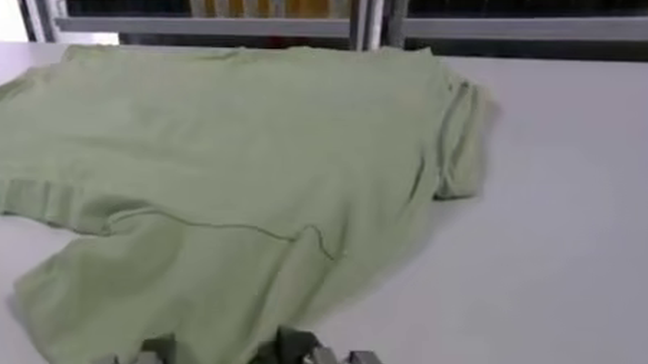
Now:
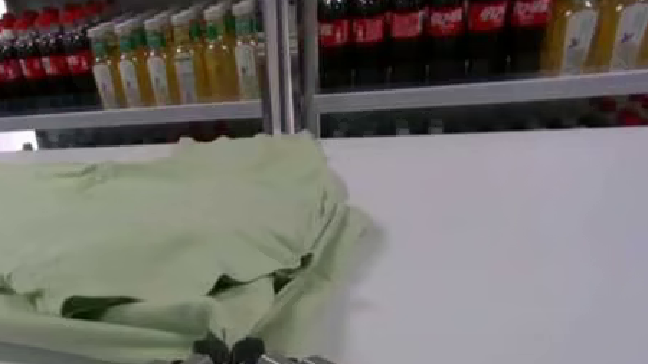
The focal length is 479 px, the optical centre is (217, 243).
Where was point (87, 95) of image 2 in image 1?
[174, 2]
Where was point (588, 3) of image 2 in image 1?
out of view
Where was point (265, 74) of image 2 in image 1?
out of view
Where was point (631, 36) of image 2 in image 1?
out of view
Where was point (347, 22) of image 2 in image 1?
out of view
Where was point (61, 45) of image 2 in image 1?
out of view
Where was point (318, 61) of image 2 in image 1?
out of view
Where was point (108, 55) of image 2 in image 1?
out of view
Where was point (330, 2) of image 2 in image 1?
out of view
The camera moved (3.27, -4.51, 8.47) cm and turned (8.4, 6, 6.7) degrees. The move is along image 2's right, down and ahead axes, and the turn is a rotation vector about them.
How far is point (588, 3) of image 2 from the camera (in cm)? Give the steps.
Match in image 1: out of view, so can't triangulate
Depth by eye ≈ 82.8 cm
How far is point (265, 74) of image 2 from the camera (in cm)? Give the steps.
Match in image 1: out of view, so can't triangulate
Depth by eye ≈ 96.8 cm
